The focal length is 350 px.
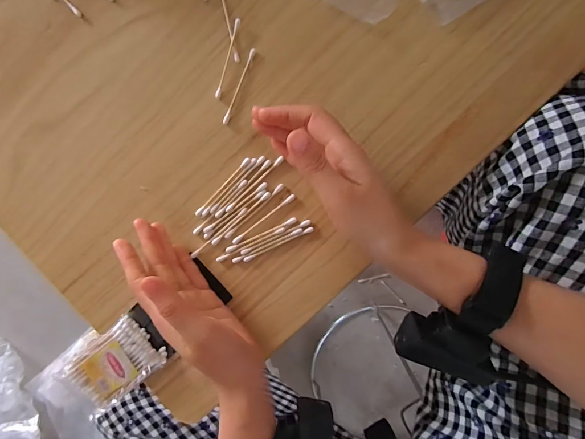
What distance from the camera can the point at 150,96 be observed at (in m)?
0.299

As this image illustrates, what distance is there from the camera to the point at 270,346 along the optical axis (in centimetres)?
32.2

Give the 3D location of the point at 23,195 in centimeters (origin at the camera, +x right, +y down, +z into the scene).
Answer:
(-25.6, -2.3, 30.9)

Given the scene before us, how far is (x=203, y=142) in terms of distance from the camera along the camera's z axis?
0.306m

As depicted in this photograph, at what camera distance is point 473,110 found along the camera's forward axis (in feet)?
0.997

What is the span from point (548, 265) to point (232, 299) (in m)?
0.254

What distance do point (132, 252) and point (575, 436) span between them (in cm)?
36.4

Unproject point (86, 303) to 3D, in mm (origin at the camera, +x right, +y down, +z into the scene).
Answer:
(-200, 81, 319)

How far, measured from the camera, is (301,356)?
0.776 metres

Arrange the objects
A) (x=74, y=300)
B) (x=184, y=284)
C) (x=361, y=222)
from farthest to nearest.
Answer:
(x=74, y=300) > (x=184, y=284) > (x=361, y=222)

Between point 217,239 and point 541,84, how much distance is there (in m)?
0.299

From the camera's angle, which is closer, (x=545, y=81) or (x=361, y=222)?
(x=361, y=222)

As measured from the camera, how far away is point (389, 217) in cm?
24.8

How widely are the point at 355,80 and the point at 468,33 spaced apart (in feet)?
0.318

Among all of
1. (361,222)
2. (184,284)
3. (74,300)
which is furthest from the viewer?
(74,300)

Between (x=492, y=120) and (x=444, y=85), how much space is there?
0.161 feet

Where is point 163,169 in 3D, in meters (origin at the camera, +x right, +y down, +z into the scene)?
(-0.119, -0.045, 0.307)

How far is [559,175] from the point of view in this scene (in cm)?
27.1

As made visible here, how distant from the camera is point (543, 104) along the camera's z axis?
0.988ft

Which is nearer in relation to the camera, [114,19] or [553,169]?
[553,169]

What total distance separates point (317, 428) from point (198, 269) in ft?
0.534

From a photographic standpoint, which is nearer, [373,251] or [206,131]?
[373,251]

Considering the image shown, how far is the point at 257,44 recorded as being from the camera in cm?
30.1
